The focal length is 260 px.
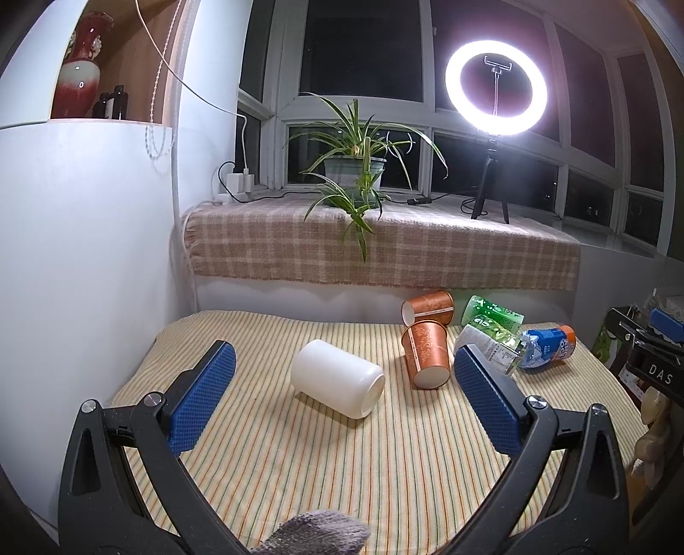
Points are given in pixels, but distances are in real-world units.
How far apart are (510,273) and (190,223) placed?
2.275 feet

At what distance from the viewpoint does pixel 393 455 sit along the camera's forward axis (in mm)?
233

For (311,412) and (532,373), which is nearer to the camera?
(311,412)

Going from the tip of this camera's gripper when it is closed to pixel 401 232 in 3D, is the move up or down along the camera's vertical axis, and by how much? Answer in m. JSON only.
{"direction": "up", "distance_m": 0.107}

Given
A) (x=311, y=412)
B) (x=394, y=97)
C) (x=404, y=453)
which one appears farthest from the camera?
(x=394, y=97)

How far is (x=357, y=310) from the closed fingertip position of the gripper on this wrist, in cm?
41.1

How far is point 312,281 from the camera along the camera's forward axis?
1.700 feet

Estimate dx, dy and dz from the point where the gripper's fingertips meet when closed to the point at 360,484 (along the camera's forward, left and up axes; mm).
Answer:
(68, -18, -178)

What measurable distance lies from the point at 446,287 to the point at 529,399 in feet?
1.54

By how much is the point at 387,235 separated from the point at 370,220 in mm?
43

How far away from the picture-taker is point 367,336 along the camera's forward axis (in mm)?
457

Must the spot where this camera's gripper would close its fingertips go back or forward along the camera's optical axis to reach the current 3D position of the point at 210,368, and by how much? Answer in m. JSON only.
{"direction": "back", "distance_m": 0.046}

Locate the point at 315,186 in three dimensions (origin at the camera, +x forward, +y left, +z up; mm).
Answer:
(1206, 128, 401)

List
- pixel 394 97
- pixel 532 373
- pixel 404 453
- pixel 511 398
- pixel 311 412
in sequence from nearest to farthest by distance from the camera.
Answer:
pixel 511 398 < pixel 404 453 < pixel 311 412 < pixel 532 373 < pixel 394 97

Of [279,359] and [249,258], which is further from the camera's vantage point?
[249,258]

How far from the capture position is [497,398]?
2.70 inches

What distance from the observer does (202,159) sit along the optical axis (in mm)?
544

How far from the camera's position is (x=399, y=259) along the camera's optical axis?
1.617 feet

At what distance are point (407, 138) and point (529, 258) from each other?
881 mm

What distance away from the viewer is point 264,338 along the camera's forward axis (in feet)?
1.43

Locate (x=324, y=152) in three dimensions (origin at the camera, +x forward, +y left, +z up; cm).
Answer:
(119.0, 9.0, 57.8)

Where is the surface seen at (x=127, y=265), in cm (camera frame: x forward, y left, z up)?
(34.5, 37.4, 0.9)

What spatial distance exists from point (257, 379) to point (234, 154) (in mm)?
671

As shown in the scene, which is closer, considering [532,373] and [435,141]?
[532,373]

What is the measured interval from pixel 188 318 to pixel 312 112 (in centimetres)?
102.8

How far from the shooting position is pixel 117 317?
1.046ft

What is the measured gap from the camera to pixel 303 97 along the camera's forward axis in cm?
102.5
